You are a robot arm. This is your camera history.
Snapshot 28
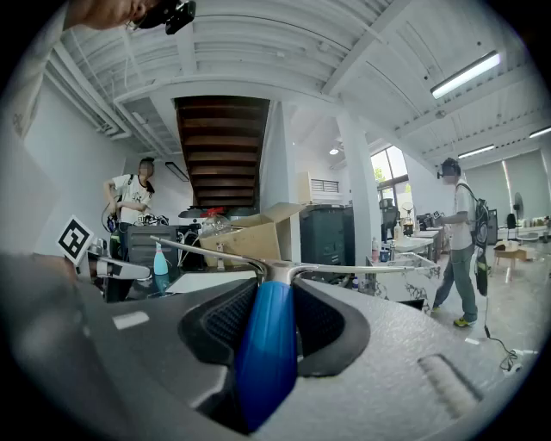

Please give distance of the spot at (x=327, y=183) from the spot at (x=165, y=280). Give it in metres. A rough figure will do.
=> 6.8 meters
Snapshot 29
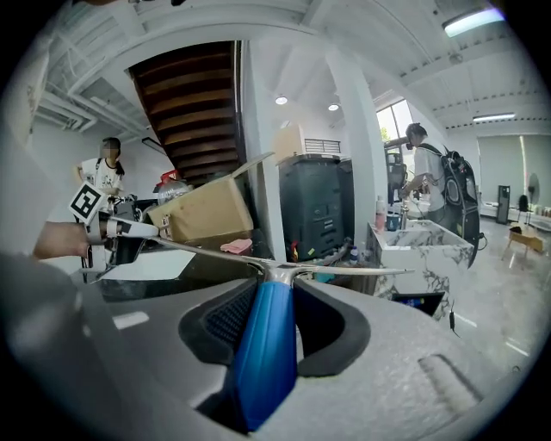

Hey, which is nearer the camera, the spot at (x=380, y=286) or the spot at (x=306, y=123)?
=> the spot at (x=380, y=286)
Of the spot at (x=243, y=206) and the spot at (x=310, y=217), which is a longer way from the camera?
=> the spot at (x=310, y=217)
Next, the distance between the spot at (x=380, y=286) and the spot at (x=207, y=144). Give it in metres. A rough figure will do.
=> 2.6 meters
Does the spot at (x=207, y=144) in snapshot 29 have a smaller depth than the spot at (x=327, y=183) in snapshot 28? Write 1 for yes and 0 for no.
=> 1
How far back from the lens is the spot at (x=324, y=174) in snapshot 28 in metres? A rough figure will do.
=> 6.1 meters
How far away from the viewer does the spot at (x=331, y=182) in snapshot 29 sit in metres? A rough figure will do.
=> 1.1 meters
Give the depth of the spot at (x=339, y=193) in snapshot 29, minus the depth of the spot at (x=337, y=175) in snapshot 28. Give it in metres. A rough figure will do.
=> -5.1 meters
